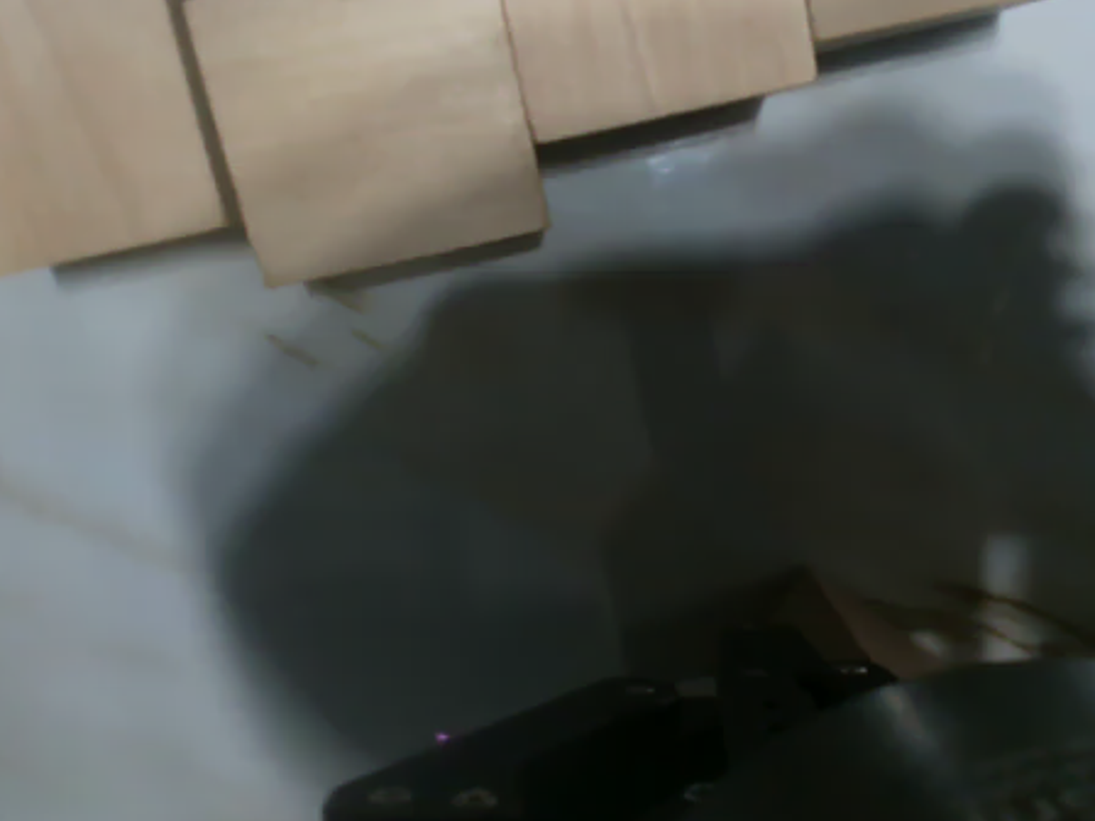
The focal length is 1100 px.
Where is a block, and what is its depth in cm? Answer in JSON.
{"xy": [353, 50], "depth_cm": 18.0}
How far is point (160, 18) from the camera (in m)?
0.177
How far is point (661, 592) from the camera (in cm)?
25.2
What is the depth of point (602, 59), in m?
0.181
